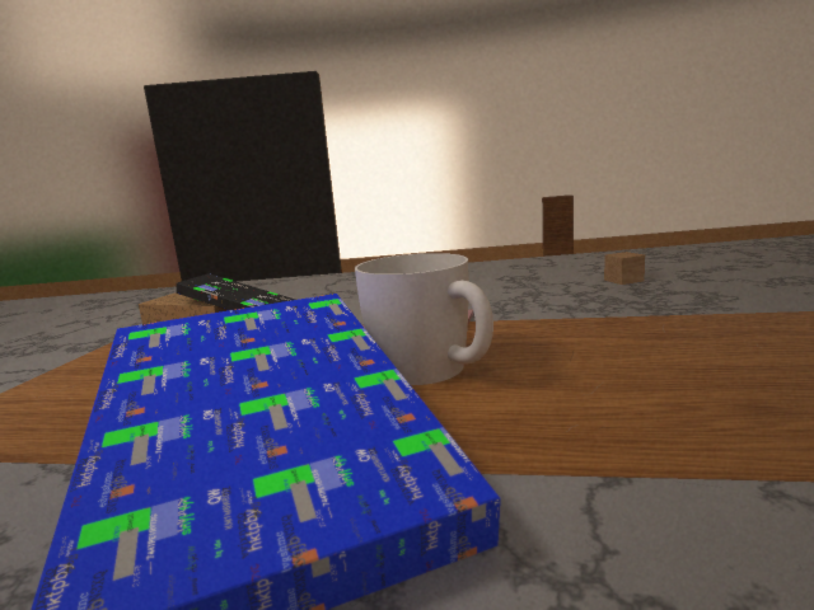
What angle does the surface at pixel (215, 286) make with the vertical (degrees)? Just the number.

76

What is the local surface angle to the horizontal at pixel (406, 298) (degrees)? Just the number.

88

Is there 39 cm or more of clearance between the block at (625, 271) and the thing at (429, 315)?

No.

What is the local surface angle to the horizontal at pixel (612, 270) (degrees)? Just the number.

90

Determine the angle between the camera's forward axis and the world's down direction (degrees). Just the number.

76

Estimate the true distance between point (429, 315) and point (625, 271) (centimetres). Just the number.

30

